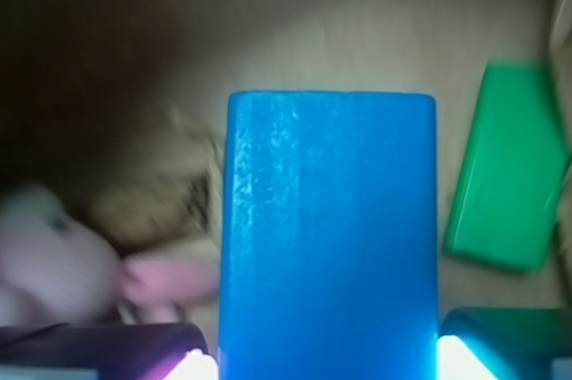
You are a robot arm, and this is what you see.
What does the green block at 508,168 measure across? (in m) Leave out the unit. 0.03
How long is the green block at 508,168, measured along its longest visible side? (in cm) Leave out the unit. 6
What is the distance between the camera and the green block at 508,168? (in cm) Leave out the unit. 11
